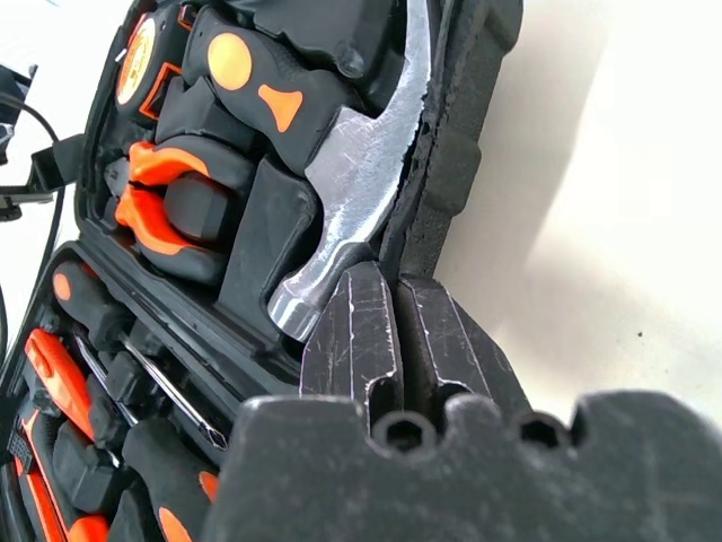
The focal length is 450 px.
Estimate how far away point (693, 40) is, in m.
0.110
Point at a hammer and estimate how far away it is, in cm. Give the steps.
Position in the image: (355, 188)
Edge pixels: (276, 325), (429, 35)
Apparent size = sqrt((429 - 276)^2 + (325 - 35)^2) = 328 px
Real size ≈ 7.9 cm
Distance from the camera = focal length * real size / apparent size = 450 * 7.9 / 328 = 10.8 cm
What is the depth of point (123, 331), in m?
0.196
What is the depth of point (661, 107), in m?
0.111
